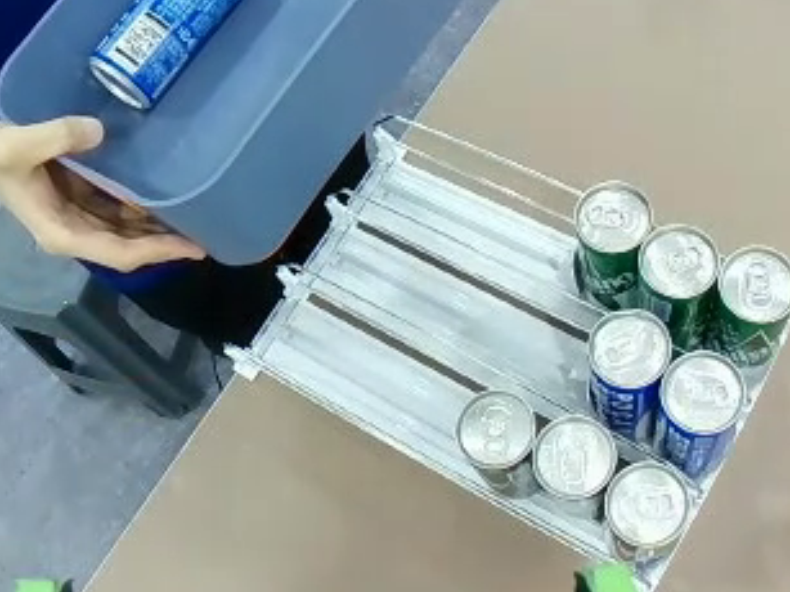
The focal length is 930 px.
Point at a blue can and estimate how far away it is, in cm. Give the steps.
Pixel: (629, 351)
Endpoints: (590, 378), (660, 378)
Size in the image = 660 - 590 = 70 px
Physical size: about 4.3 cm
Distance from the camera = focal length * physical size / size in the image = 930 * 4.3 / 70 = 57.1 cm
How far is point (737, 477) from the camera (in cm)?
62.5
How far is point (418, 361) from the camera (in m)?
0.732
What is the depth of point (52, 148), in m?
0.498
